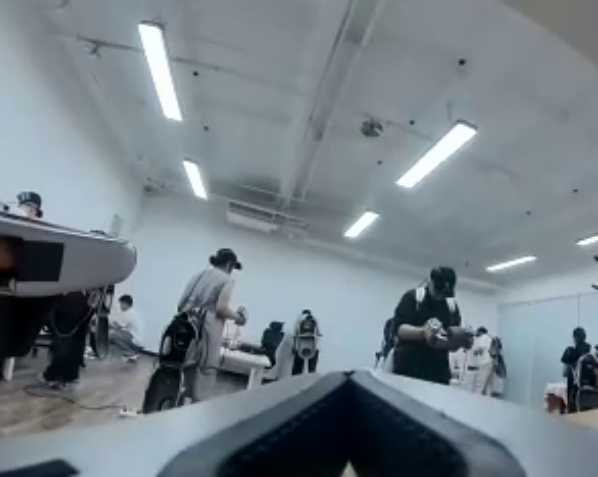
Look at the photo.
How far is pixel [111, 56] from me, looking through this camera?
a) 3.1 meters b) 6.4 meters
a
Next, the distance between pixel [554, 217] and pixel [384, 109].
a) 3.8 meters b) 6.7 meters c) 11.7 meters
a
which is nearer, pixel [274, 188] or pixel [543, 111]
a) pixel [274, 188] b) pixel [543, 111]
b
Let me check the distance from pixel [168, 92] to pixel [111, 56].
a) 1.3 meters b) 2.6 meters
a
Quick one: depth of pixel [554, 217]?
a) 18.3 meters b) 4.4 meters c) 8.9 meters d) 37.4 meters
b
Say how far pixel [478, 113] is from pixel [543, 111].
a) 0.5 meters b) 0.7 meters
b
How far into the scene is pixel [384, 109], counting from the camera?
a) 3.3 meters b) 1.6 meters
a
